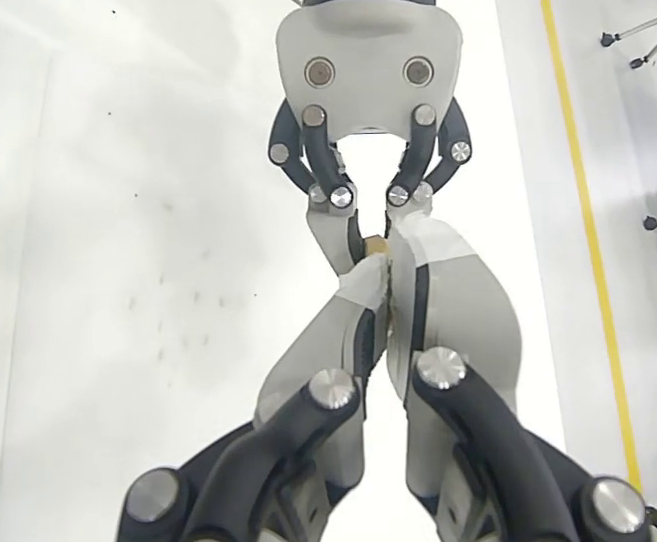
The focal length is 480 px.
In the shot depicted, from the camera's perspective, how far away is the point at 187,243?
32.0 centimetres

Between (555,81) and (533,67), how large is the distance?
0.585ft

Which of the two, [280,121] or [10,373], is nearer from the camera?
[280,121]

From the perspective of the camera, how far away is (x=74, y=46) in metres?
0.30

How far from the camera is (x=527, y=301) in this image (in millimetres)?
511

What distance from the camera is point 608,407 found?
184.5cm

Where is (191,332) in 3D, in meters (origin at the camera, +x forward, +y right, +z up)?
(0.312, -0.086, -0.039)

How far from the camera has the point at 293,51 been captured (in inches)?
7.65

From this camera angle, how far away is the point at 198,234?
1.069ft

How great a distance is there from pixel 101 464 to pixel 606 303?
2188 mm

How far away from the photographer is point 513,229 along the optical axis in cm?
52.0

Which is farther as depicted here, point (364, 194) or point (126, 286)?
point (364, 194)

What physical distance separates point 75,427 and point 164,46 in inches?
10.04

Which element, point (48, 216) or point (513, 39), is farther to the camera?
point (513, 39)

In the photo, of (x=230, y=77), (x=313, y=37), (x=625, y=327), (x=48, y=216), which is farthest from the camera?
(x=625, y=327)

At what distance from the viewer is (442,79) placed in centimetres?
19.1

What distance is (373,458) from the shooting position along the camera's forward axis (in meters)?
0.37

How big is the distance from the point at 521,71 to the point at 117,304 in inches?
83.94

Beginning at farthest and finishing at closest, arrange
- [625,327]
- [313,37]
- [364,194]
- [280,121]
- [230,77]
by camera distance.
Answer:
[625,327] → [364,194] → [230,77] → [280,121] → [313,37]

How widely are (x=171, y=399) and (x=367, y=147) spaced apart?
26.0 centimetres

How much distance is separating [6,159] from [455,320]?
0.28 m

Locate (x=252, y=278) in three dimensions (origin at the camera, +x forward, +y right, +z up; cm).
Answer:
(34.1, -5.1, -0.5)

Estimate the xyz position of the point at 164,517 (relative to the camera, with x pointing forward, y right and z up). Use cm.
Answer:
(7.5, -2.5, -3.8)
